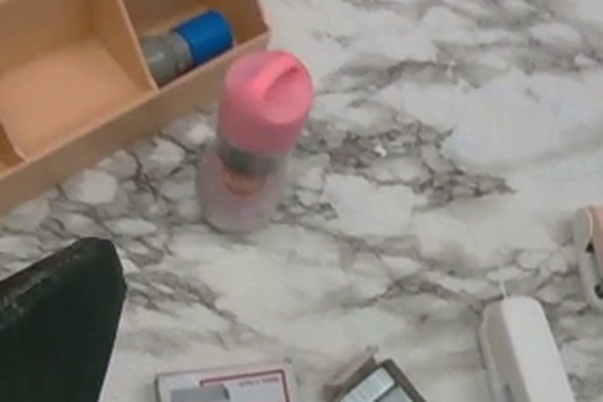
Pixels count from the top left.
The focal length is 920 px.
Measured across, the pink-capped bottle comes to 3.6 centimeters.
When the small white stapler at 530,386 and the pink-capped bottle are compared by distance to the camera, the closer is the pink-capped bottle.
